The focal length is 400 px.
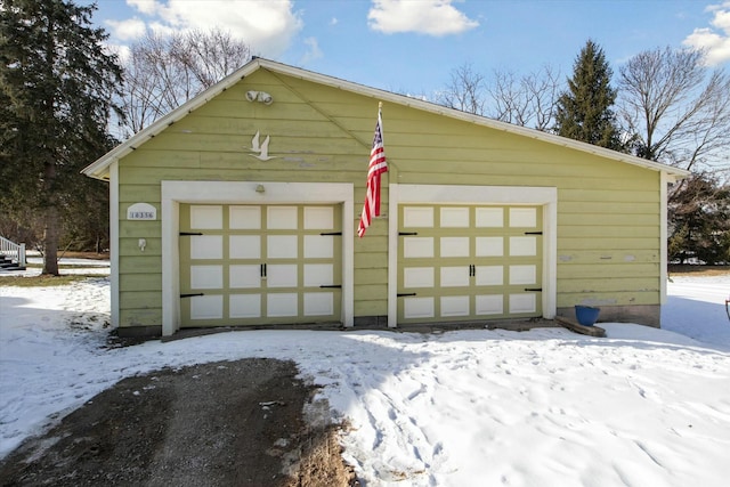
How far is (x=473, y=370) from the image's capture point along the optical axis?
13.6ft

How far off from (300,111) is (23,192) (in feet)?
37.5

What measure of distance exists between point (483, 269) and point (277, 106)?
429 centimetres

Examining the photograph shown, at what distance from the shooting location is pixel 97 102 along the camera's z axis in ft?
44.0

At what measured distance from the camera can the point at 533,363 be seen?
4.43 metres

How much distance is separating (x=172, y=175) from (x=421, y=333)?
4381mm

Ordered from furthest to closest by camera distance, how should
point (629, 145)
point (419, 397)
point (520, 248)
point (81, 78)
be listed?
1. point (629, 145)
2. point (81, 78)
3. point (520, 248)
4. point (419, 397)

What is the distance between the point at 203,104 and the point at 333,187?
2265 millimetres

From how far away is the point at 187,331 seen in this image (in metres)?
6.07

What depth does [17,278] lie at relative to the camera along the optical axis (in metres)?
12.1

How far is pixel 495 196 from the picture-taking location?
6.66 m

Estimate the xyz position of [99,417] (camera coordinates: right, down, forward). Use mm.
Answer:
(-2160, 1421, 3254)

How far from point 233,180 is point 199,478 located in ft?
14.3

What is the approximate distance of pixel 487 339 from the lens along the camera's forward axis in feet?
18.4

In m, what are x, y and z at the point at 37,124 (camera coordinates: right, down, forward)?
(-9.91, -3.59, 12.08)

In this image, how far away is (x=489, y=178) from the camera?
6652 mm

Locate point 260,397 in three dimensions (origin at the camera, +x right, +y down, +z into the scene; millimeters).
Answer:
(-944, 1393, 3615)

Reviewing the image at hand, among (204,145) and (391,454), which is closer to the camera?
(391,454)

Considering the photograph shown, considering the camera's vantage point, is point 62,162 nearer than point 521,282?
No

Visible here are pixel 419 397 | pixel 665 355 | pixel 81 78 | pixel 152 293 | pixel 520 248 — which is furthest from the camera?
pixel 81 78

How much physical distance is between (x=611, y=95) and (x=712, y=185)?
7.26 m

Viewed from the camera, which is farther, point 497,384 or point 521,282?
point 521,282

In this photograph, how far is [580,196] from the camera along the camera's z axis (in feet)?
22.6
